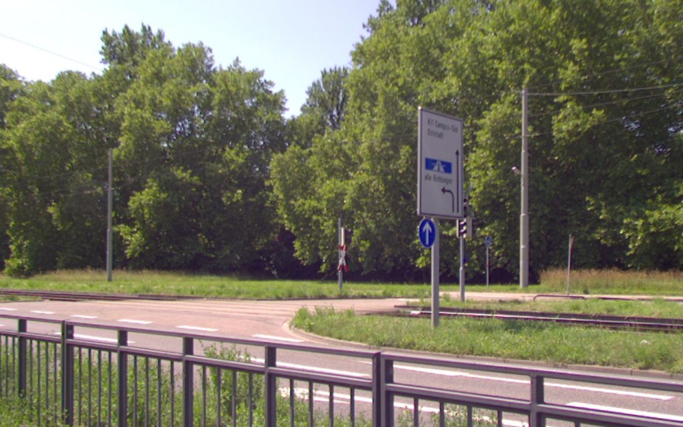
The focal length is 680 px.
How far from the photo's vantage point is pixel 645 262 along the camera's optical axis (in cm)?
3884

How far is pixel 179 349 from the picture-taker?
1291 centimetres

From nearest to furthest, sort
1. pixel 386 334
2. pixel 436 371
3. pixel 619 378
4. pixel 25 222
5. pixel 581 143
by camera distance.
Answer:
pixel 619 378 → pixel 436 371 → pixel 386 334 → pixel 581 143 → pixel 25 222

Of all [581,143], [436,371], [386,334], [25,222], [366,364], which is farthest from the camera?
[25,222]

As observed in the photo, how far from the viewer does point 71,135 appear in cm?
6816

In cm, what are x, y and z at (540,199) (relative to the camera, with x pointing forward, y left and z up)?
(4162, -1203, 80)

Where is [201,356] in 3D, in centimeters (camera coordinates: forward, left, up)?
(1183, 246, -242)

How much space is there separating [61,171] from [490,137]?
144ft

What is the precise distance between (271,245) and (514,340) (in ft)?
208

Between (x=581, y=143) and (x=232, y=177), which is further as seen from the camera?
(x=232, y=177)

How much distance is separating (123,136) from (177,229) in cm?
1028

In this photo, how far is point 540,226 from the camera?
43321 mm

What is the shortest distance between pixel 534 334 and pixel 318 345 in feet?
14.8

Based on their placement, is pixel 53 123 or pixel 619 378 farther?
pixel 53 123

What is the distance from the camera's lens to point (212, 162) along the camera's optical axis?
71668 millimetres

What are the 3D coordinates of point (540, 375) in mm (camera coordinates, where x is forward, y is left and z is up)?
(10324, -3032, -2409)

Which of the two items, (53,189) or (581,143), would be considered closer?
(581,143)

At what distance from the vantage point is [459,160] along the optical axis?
47.3ft

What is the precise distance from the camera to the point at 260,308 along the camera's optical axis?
25.7m

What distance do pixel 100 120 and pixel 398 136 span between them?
37.1 m

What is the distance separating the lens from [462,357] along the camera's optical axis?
39.3 ft

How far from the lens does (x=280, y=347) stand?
13.9 metres

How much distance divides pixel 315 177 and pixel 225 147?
19.6 m
